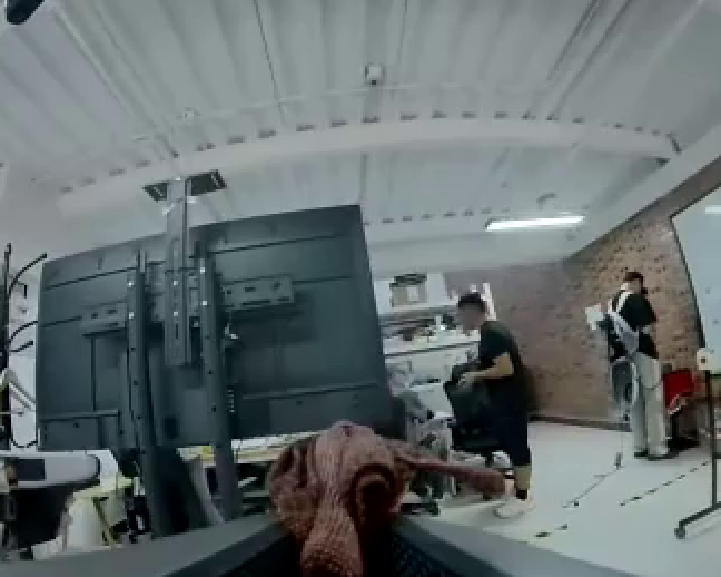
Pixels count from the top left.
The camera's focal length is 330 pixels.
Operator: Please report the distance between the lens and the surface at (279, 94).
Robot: Approx. 2.07 meters.
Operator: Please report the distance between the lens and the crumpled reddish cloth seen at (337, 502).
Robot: Approx. 0.09 meters.
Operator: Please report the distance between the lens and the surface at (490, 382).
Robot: Approx. 2.35 meters.
